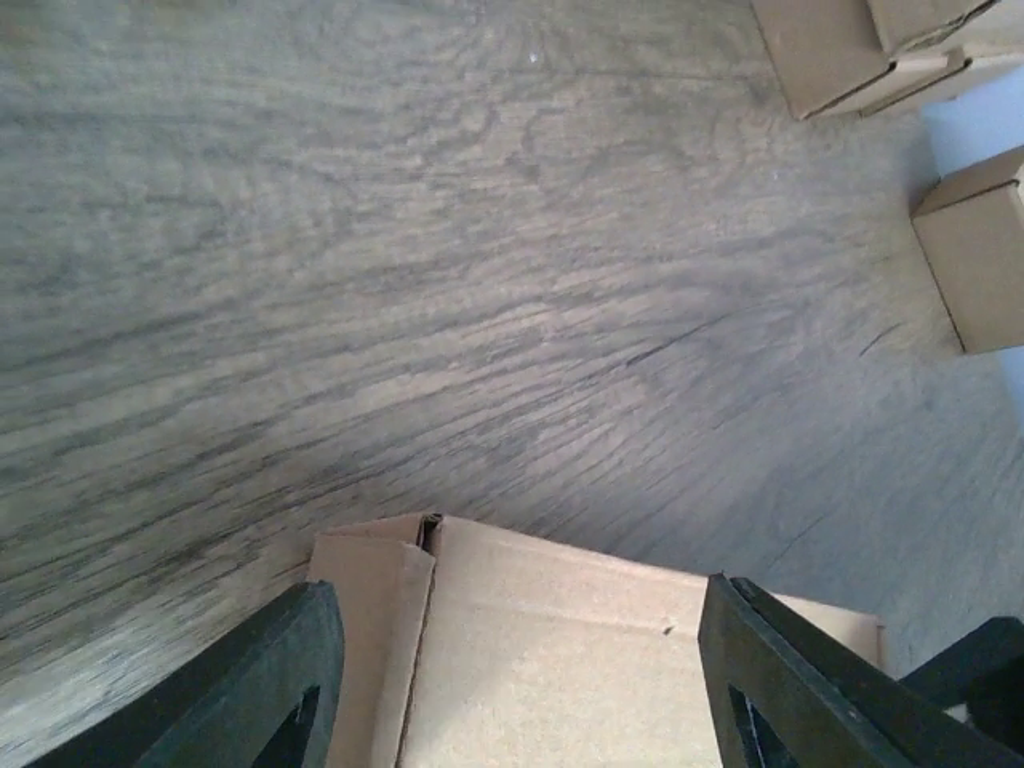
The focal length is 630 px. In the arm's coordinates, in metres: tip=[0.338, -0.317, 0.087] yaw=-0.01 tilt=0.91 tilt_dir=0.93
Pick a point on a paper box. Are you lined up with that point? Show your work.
Paper box: pixel (834, 64)
Spot straight below the gripper: (448, 609)
Gap right in the picture ≈ 0.240 m
Gap up in the picture ≈ 0.258 m
Picture right, in the arm's axes = (cos(yaw), sin(yaw)) = (cos(-0.01), sin(-0.01)) = (1.000, -0.010)
Picture up, in the arm's axes = (-sin(yaw), cos(yaw)) = (0.010, 1.000)
Move = gap right × picture right + gap up × picture up = 0.240 × (1.000, -0.010) + 0.258 × (0.010, 1.000) = (0.243, 0.256) m
Target = tip + move = (0.338, -0.317) + (0.243, 0.256) = (0.581, -0.061) m
Length of the move = √(0.243² + 0.256²) = 0.353 m
Lined up (within 0.02 m)? 0.353 ≥ 0.02, so no
